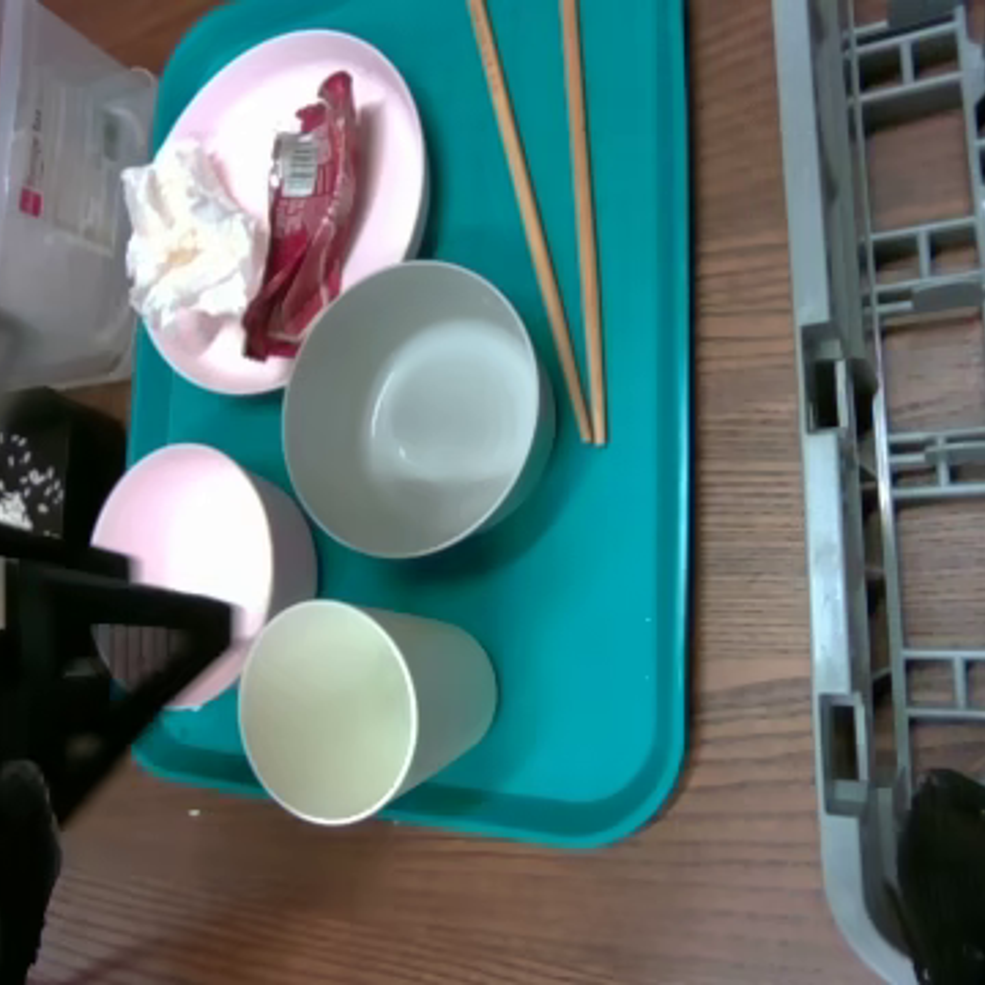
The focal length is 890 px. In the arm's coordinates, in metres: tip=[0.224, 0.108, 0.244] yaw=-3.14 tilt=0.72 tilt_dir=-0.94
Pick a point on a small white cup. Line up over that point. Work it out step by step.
Small white cup: pixel (368, 696)
Going straight down, the gripper lands at: (800, 669)
Error right in the image ≈ -0.136 m
Error up in the image ≈ -0.010 m
Image right, in the arm's axes = (cos(yaw), sin(yaw)) = (cos(-3.14), sin(-3.14)) = (-1.000, -0.002)
Image up, in the arm's axes = (-sin(yaw), cos(yaw)) = (0.002, -1.000)
Move = error right × image right + error up × image up = -0.136 × (-1.000, -0.002) + (-0.010) × (0.002, -1.000) = (0.136, 0.010) m
New position = tip + move = (0.224, 0.108) + (0.136, 0.010) = (0.360, 0.118) m
Length of the move = √(0.136² + 0.010²) = 0.136 m
Lined up before the move (within 0.02 m)? 0.136 ≥ 0.02, so no
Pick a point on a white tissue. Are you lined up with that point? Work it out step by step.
White tissue: pixel (198, 244)
Going straight down, the gripper lands at: (800, 669)
Error right in the image ≈ -0.272 m
Error up in the image ≈ 0.198 m
Image right, in the arm's axes = (cos(yaw), sin(yaw)) = (cos(-3.14), sin(-3.14)) = (-1.000, -0.002)
Image up, in the arm's axes = (-sin(yaw), cos(yaw)) = (0.002, -1.000)
Move = error right × image right + error up × image up = -0.272 × (-1.000, -0.002) + 0.198 × (0.002, -1.000) = (0.272, -0.197) m
New position = tip + move = (0.224, 0.108) + (0.272, -0.197) = (0.496, -0.089) m
Length of the move = √(0.272² + (-0.197)²) = 0.336 m
Lined up (within 0.02 m)? 0.336 ≥ 0.02, so no
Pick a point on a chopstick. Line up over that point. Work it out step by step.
Chopstick: pixel (540, 250)
Going straight down, the gripper lands at: (800, 669)
Error right in the image ≈ -0.098 m
Error up in the image ≈ 0.173 m
Image right, in the arm's axes = (cos(yaw), sin(yaw)) = (cos(-3.14), sin(-3.14)) = (-1.000, -0.002)
Image up, in the arm's axes = (-sin(yaw), cos(yaw)) = (0.002, -1.000)
Move = error right × image right + error up × image up = -0.098 × (-1.000, -0.002) + 0.173 × (0.002, -1.000) = (0.098, -0.173) m
New position = tip + move = (0.224, 0.108) + (0.098, -0.173) = (0.322, -0.065) m
Length of the move = √(0.098² + (-0.173)²) = 0.199 m
Lined up before the move (within 0.02 m)? 0.199 ≥ 0.02, so no
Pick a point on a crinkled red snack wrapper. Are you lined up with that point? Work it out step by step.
Crinkled red snack wrapper: pixel (313, 173)
Going straight down, the gripper lands at: (800, 669)
Error right in the image ≈ -0.215 m
Error up in the image ≈ 0.230 m
Image right, in the arm's axes = (cos(yaw), sin(yaw)) = (cos(-3.14), sin(-3.14)) = (-1.000, -0.002)
Image up, in the arm's axes = (-sin(yaw), cos(yaw)) = (0.002, -1.000)
Move = error right × image right + error up × image up = -0.215 × (-1.000, -0.002) + 0.230 × (0.002, -1.000) = (0.215, -0.230) m
New position = tip + move = (0.224, 0.108) + (0.215, -0.230) = (0.439, -0.122) m
Length of the move = √(0.215² + (-0.230)²) = 0.315 m
Lined up (within 0.02 m)? 0.315 ≥ 0.02, so no
